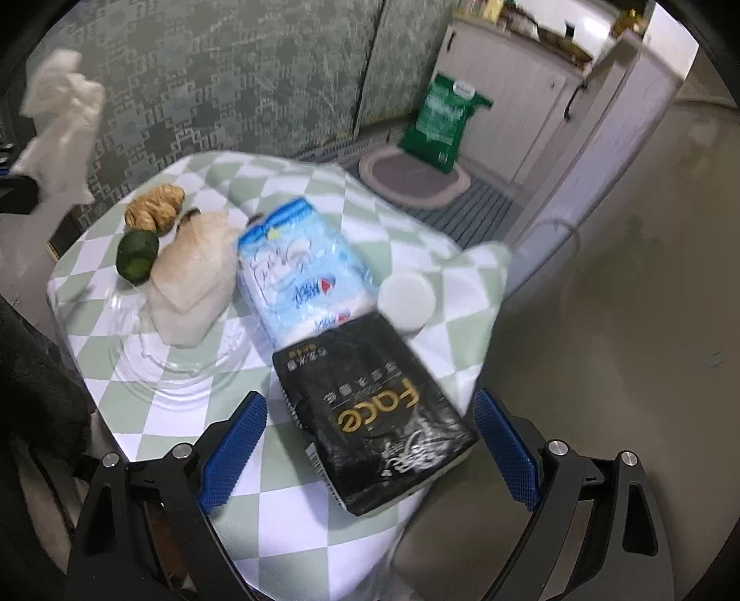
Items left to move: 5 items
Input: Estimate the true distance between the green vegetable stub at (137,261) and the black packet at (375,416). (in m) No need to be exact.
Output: 0.15
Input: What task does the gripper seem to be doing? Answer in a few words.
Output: Handling items on a table
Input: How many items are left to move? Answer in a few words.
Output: 5 items
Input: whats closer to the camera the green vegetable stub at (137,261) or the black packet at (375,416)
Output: black packet
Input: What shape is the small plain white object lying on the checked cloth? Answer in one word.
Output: Round
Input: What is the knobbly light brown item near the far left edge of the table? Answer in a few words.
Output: A piece of ginger root
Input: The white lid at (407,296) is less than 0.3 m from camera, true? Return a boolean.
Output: True
